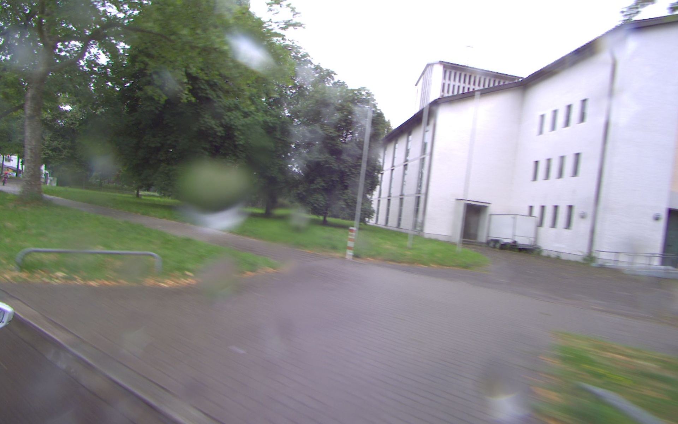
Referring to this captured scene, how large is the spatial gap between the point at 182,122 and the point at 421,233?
17059mm

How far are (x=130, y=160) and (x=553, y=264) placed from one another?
24.4 metres

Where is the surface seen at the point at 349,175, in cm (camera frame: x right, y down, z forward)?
(58, -289, 2263)

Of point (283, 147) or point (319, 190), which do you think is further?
point (283, 147)

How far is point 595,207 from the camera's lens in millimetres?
18618

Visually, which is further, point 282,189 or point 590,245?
point 282,189

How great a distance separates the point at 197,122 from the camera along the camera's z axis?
66.2ft

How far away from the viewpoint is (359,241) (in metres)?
14.8

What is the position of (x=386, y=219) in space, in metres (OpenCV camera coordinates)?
(4.84, -0.18, 36.96)

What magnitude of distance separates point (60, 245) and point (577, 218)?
75.3 feet

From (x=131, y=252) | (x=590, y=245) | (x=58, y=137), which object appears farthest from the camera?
(x=58, y=137)

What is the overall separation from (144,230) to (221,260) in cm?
432

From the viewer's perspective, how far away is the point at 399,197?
32.8 m

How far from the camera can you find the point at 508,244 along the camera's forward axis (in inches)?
895

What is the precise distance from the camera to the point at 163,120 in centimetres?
2158

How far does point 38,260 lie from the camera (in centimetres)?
591

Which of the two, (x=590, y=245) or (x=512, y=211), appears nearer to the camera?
(x=590, y=245)

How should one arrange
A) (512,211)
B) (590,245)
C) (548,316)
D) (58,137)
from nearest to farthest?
(548,316) < (590,245) < (512,211) < (58,137)

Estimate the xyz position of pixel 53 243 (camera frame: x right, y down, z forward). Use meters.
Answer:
(-6.25, 0.46, 7.58)

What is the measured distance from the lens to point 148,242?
8589 mm

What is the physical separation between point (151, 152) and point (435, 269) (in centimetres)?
1905

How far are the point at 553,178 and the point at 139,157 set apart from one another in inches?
1010

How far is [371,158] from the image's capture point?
23.6 m
